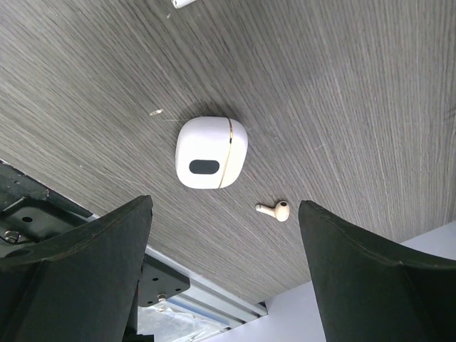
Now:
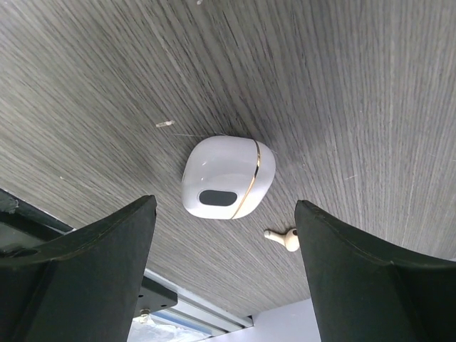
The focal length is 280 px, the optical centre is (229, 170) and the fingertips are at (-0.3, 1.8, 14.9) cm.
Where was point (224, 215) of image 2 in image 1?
[212, 184]
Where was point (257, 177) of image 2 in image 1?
[232, 146]
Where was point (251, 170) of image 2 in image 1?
[226, 141]
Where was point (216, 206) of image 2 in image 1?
[204, 174]
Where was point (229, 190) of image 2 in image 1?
[212, 159]
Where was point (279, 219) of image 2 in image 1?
[266, 192]
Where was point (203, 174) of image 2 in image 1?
[189, 147]
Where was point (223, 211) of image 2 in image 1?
[210, 179]
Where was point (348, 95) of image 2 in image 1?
[297, 74]
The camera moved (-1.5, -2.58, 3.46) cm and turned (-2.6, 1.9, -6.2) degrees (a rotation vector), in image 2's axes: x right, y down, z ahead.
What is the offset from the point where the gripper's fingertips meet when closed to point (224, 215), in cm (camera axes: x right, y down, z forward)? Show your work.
In image 1: (212, 184)
Lens distortion: small
Without the rotation = (212, 184) rotated by (2.6, -1.9, 6.2) degrees = (202, 169)
Shift in y = 169 - 215 = -46 px
Pixels from centre = 169 - 170 = -1 px
Depth = (focal length × move down - pixels from centre × move ahead) / shift = (280 × (-2.58) - (-1) × 3.46) / (-46) = (-722.4 - (-3.46)) / (-46) = -718.94 / (-46) = 15.6 cm
Right of the camera = (x - centre x) × depth / focal length = (224 - 229) × 15.6 / 280 = -0.3 cm
Down from the camera = (y - centre y) × depth / focal length = (215 - 170) × 15.6 / 280 = 2.5 cm
From the fingertips = (right, down, depth) - fingertips = (-0.3, 2.5, 15.6) - (-0.3, 1.8, 14.9) = (0.0, 0.7, 0.7) cm
Between the fingers? yes
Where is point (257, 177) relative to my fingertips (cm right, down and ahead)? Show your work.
In image 1: (232, 146)
Lens distortion: small
Without the rotation = (232, 146) rotated by (2.6, -1.9, 6.2) degrees = (226, 133)
Shift in y = 133 - 177 = -44 px
Pixels from centre = 133 - 170 = -37 px
Depth = (focal length × move down - pixels from centre × move ahead) / shift = (280 × (-2.58) - (-37) × 3.46) / (-44) = (-722.4 - (-128.02)) / (-44) = -594.38 / (-44) = 13.5 cm
Right of the camera = (x - centre x) × depth / focal length = (257 - 229) × 13.5 / 280 = 1.4 cm
Down from the camera = (y - centre y) × depth / focal length = (177 - 170) × 13.5 / 280 = 0.3 cm
From the fingertips = (right, down, depth) - fingertips = (1.4, 0.3, 13.5) - (-0.3, 1.8, 14.9) = (1.7, -1.5, -1.4) cm
Between the fingers? no
